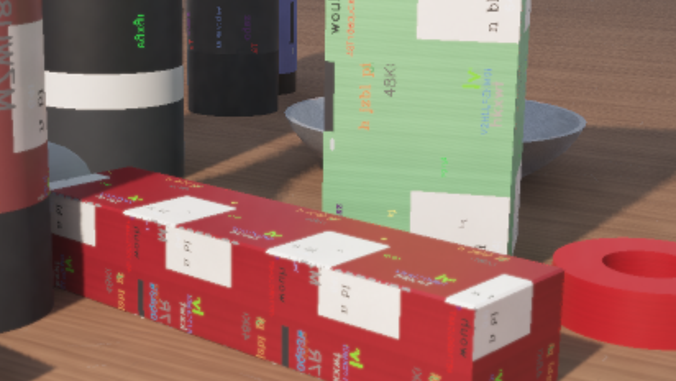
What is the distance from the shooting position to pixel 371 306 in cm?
34.0

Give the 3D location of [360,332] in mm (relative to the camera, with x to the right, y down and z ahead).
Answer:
(6, 41, 345)

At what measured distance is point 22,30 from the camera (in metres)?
0.380

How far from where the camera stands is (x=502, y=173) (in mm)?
437

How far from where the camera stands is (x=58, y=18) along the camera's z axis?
1.836 ft

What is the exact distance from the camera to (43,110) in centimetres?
39.8

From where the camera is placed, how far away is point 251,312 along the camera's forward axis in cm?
37.2

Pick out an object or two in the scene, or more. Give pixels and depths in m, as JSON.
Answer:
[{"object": "box", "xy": [314, 291], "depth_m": 0.354}]

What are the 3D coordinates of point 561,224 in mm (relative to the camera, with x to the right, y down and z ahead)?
(99, 15, 537)

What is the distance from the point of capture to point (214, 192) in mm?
431

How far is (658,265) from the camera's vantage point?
43.0cm
